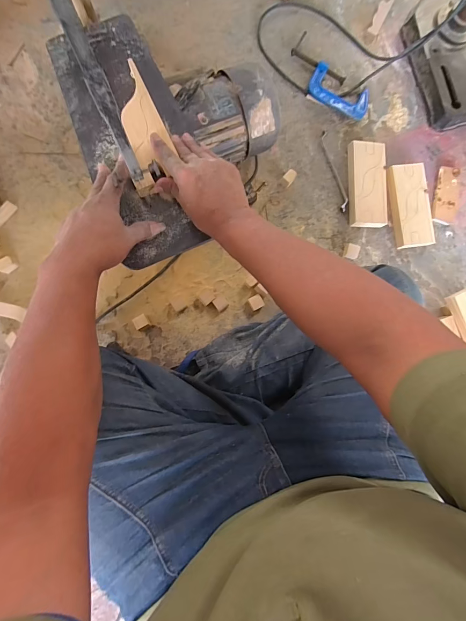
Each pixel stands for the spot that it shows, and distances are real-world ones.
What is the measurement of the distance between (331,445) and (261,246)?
27.9cm

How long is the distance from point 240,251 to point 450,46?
2.464 feet

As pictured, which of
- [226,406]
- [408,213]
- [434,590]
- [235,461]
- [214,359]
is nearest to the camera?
[434,590]

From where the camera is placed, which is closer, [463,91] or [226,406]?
[226,406]

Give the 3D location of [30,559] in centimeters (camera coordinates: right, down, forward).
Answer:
(-13.6, 16.8, 20.9)

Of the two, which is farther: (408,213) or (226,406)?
(408,213)

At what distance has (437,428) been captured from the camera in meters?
0.210

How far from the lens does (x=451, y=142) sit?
2.365 feet

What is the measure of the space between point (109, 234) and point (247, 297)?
338mm

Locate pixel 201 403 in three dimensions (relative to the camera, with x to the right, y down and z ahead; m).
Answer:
(-0.047, 0.138, 0.464)

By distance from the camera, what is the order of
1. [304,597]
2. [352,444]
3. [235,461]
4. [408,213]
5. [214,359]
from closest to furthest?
[304,597]
[235,461]
[352,444]
[214,359]
[408,213]

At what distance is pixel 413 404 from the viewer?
0.743ft

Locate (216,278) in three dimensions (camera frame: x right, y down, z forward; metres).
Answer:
(-0.034, -0.066, 0.642)

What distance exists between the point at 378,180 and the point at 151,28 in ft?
1.866

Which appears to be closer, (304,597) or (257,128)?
(304,597)

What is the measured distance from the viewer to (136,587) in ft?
1.095

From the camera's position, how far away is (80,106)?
1.487 feet

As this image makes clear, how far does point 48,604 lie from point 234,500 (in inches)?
7.77

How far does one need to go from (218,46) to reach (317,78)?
222 millimetres

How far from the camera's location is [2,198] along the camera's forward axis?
0.582 metres

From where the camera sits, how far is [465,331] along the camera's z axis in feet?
2.087

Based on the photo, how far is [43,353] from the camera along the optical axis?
11.16 inches

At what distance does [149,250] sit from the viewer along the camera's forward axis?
45.2 cm
